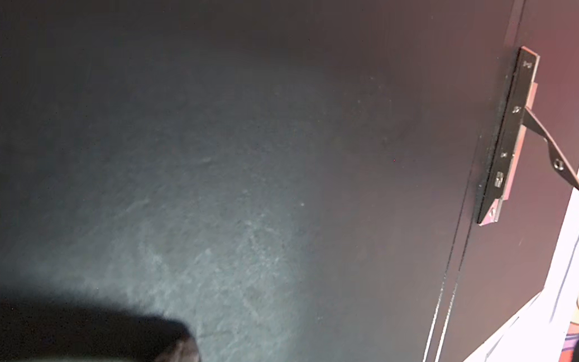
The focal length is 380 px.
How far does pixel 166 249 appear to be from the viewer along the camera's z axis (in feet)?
0.320

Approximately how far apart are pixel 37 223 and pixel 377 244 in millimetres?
104

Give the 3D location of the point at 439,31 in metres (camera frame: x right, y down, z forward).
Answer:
(0.057, -0.053, 0.130)

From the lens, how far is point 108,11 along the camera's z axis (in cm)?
7.4

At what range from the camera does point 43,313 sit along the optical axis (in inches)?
3.40

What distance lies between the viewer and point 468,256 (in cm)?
21.2

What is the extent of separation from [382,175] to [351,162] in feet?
0.063

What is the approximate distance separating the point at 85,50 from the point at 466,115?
146 millimetres

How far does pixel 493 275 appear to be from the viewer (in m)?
0.249

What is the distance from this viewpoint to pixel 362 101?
118 mm

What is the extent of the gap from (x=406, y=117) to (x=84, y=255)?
0.332ft

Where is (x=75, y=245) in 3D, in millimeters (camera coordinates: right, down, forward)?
(-39, 11, 86)

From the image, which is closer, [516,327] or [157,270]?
[157,270]

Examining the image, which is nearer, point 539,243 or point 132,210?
point 132,210

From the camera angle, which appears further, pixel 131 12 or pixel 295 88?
pixel 295 88

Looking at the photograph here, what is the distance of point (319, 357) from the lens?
145mm

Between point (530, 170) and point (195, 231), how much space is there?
24.2 cm

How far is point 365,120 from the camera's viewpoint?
12.1cm

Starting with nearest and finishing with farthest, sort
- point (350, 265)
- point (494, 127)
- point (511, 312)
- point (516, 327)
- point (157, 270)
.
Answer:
1. point (157, 270)
2. point (350, 265)
3. point (494, 127)
4. point (511, 312)
5. point (516, 327)

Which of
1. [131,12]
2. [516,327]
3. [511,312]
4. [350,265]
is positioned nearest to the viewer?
[131,12]

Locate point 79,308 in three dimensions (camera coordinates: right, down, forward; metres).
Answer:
(-0.040, 0.023, 0.090)

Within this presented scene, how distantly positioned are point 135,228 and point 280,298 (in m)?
0.050

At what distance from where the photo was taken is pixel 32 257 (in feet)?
0.270
